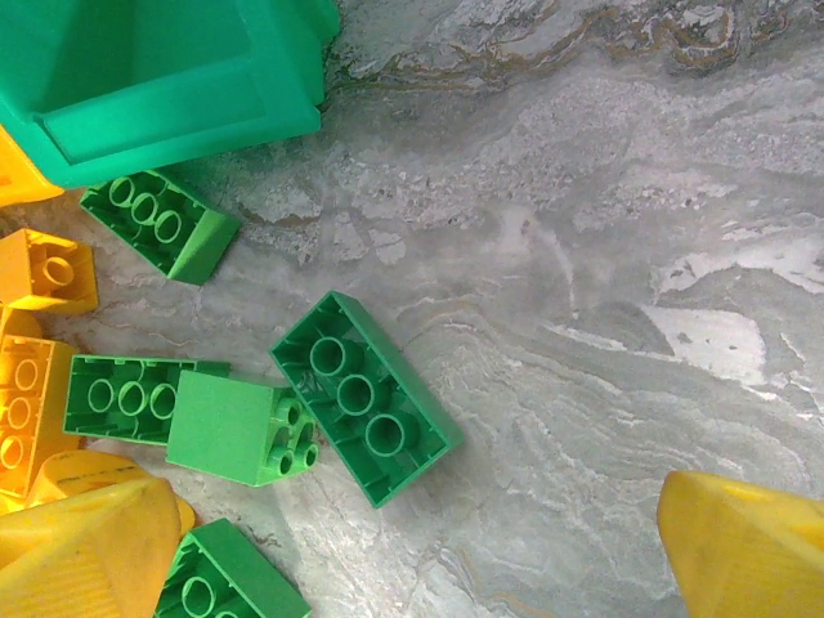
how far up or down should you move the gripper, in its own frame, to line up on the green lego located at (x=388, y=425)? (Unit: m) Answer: 0.031 metres down
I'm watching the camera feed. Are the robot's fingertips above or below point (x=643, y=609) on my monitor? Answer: above
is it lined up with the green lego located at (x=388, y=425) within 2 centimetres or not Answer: no
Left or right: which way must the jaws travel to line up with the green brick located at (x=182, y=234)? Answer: left
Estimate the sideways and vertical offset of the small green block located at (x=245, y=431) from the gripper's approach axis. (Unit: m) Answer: 0.055 metres to the left, 0.033 metres down
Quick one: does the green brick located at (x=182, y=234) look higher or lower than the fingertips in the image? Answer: higher
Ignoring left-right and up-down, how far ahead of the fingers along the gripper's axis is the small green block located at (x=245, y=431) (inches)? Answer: 2.4 inches
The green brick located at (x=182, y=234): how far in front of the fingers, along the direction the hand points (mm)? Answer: 121 millimetres
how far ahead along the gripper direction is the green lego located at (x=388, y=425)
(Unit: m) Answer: 0.061 metres
